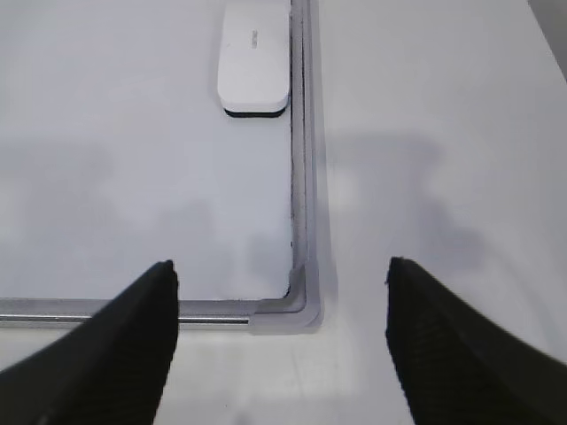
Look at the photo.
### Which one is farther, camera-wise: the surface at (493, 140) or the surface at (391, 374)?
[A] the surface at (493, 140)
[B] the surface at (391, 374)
A

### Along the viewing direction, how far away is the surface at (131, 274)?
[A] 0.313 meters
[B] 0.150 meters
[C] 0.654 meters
A

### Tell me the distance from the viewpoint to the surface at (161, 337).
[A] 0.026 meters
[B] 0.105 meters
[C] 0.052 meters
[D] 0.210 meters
B

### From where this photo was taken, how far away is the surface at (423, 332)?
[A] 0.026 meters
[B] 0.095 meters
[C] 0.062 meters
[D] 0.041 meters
B

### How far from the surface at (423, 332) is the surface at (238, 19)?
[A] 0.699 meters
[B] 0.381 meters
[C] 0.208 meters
B

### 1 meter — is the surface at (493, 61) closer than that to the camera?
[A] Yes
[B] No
A

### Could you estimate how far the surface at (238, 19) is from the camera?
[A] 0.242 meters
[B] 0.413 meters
B

